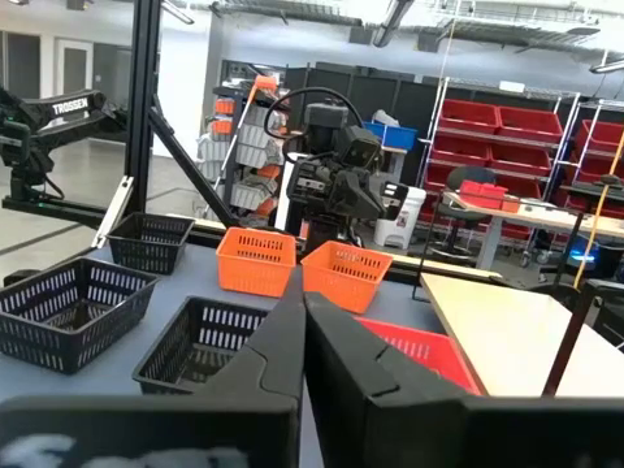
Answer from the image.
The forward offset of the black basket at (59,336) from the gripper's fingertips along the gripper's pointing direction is 21.6 cm.
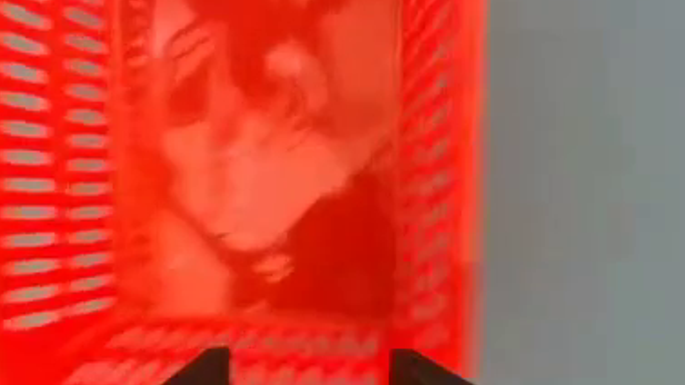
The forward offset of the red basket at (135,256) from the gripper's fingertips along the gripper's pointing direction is 7.5 cm.
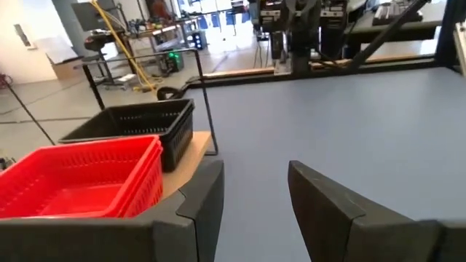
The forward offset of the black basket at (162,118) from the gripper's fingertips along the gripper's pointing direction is 25.4 cm.
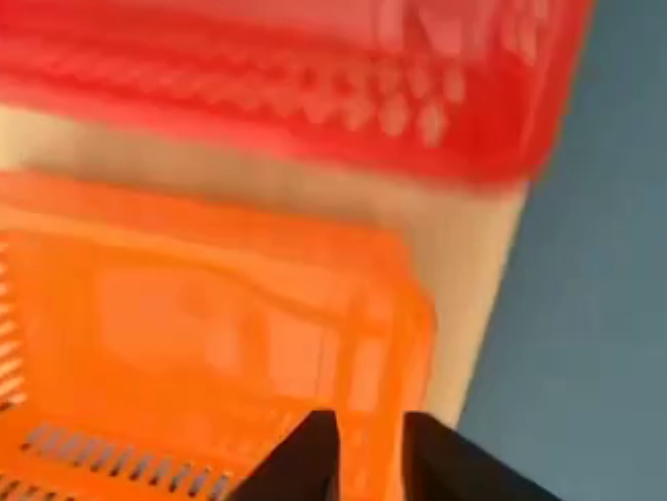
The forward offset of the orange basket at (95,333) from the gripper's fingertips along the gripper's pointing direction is 11.3 cm.
